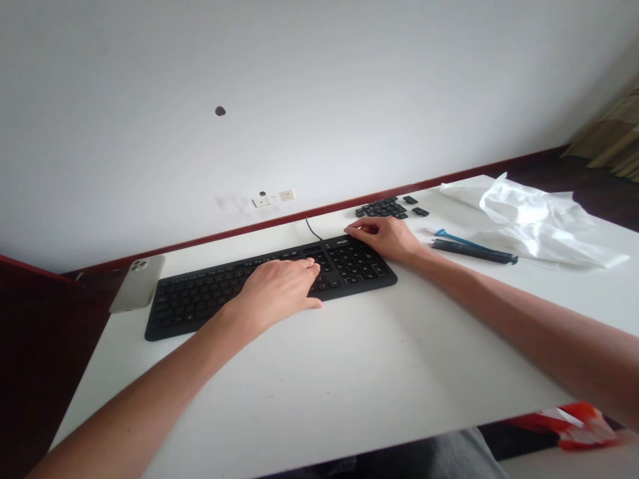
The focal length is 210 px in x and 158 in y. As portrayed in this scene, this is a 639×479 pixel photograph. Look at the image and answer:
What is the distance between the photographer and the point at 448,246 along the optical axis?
1.268 ft

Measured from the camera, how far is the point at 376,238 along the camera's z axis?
361 millimetres

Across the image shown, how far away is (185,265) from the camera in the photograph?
0.408 m

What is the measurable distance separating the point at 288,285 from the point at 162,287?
29.4 centimetres

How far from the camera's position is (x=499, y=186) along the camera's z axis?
18.47 inches

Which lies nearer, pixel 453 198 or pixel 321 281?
pixel 321 281

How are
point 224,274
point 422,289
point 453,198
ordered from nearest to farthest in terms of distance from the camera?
1. point 422,289
2. point 224,274
3. point 453,198

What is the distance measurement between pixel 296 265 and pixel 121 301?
15.54 inches

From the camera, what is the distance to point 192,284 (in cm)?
36.1

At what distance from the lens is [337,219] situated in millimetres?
482

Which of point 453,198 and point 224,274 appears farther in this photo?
point 453,198

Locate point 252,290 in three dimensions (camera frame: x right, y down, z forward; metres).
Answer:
(-0.078, 0.078, 0.229)

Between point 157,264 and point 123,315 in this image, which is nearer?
point 123,315

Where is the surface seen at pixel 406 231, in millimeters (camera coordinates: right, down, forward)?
(137, -16, 357)

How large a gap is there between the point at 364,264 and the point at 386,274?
0.128 ft

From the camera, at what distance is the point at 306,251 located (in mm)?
401

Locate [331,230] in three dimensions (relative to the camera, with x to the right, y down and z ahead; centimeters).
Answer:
(2.4, -2.6, 45.0)

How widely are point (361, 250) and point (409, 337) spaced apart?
18.2 cm

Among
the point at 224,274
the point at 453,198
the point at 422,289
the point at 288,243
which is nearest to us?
the point at 422,289

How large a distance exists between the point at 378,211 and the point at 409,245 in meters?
0.175

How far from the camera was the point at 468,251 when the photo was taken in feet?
1.222

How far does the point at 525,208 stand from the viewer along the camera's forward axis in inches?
16.89

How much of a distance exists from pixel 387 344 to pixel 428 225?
0.968 feet
